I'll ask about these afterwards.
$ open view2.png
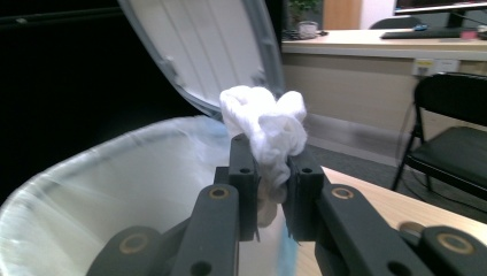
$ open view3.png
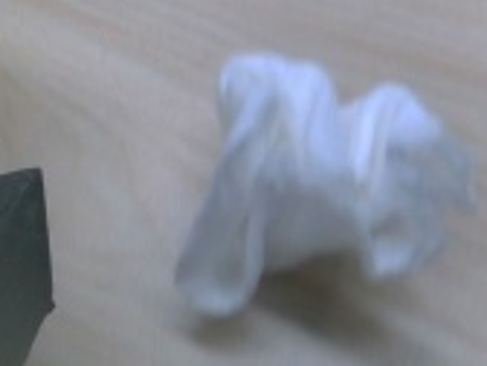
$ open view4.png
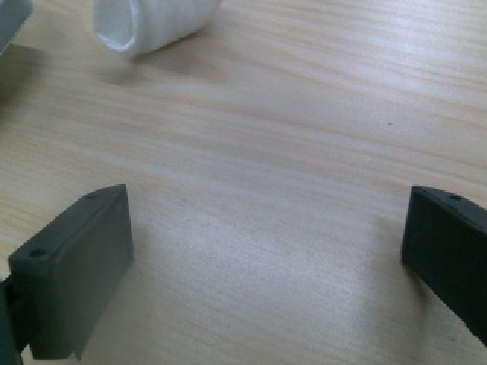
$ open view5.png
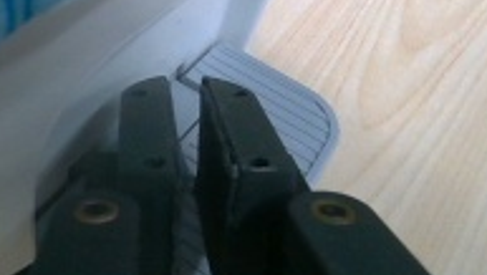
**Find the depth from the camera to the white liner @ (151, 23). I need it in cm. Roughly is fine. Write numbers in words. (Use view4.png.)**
thirteen centimetres

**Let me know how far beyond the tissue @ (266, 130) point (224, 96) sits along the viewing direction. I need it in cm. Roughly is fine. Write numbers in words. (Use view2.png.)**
four centimetres

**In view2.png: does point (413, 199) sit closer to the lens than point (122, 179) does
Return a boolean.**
false

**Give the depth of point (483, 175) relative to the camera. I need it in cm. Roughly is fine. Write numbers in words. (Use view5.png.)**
eighteen centimetres

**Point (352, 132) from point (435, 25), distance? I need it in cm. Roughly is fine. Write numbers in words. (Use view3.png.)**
eight centimetres

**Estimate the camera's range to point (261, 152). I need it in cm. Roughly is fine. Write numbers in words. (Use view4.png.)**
twelve centimetres

